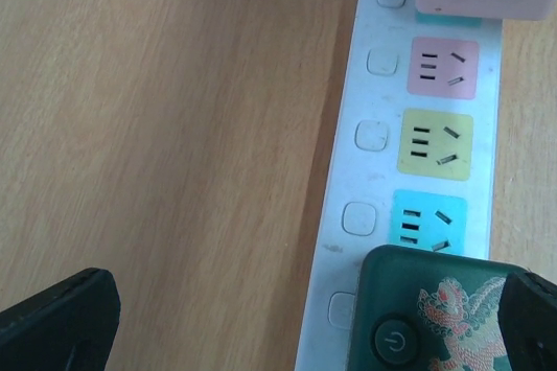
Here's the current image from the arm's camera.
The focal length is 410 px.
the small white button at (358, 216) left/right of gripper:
Right
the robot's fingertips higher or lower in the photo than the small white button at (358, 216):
Lower
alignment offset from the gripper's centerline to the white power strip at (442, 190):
2.4 inches right, 1.2 inches down
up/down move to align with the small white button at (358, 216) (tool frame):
1.6 inches down
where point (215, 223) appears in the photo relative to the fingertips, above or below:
Above
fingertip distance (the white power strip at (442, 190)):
4.6 inches
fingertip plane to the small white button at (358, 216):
3.5 inches
